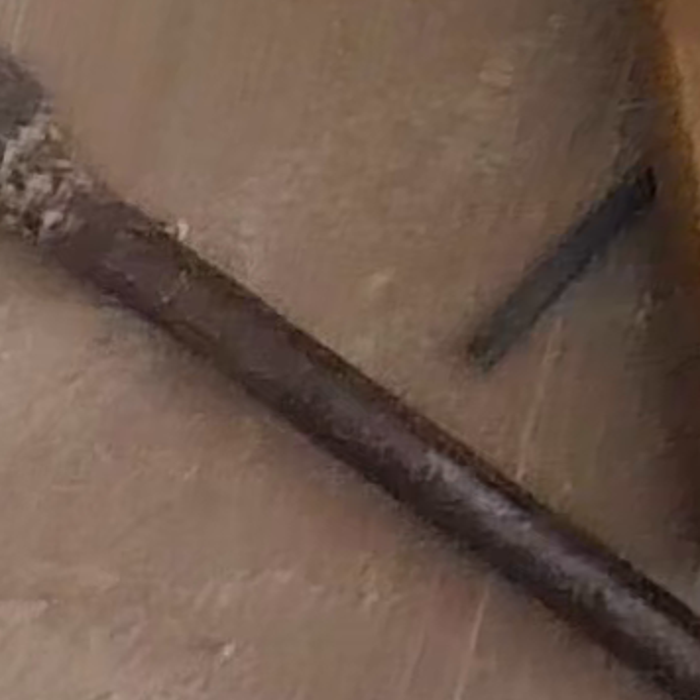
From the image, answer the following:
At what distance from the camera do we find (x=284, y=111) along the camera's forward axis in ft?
1.088

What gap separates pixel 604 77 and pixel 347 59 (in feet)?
0.199

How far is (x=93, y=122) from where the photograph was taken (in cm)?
33.0

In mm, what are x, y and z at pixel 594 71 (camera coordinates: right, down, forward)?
(57, -65, 323)

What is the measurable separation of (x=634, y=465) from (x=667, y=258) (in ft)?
0.175

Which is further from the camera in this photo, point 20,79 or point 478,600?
point 478,600

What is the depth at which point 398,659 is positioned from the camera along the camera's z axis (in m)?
0.363

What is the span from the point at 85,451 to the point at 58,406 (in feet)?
0.044

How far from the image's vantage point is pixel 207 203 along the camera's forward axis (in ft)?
1.109

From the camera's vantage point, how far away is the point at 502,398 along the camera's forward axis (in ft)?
1.153

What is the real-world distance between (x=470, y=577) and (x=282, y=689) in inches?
2.28

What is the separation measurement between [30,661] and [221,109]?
15.0 cm

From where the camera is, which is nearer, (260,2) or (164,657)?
(260,2)

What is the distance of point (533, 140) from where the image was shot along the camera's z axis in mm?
331

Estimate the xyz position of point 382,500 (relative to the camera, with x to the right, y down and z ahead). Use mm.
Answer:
(8, 38, 349)

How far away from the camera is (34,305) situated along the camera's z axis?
33.9 cm

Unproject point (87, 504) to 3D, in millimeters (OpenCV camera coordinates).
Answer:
(-67, 39, 345)

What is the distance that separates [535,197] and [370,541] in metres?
0.096

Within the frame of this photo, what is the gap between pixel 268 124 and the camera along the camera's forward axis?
332 millimetres

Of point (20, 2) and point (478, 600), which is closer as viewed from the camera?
point (20, 2)

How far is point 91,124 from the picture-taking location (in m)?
0.330
